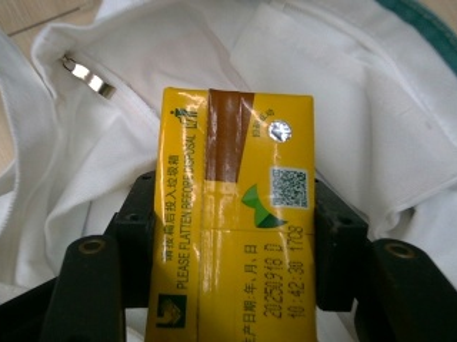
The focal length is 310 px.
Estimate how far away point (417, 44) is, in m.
0.157
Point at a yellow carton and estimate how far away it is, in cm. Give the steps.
Location: (232, 295)
Edge pixels: (157, 215), (312, 215)
Apparent span = 312 - 157 = 155 px
Physical span ~ 3.9 cm
Depth = focal length * physical span / apparent span = 310 * 3.9 / 155 = 7.8 cm
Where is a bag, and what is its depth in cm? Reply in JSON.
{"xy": [406, 158], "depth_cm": 14.7}
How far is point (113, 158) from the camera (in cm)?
16.2
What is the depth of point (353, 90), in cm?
17.4
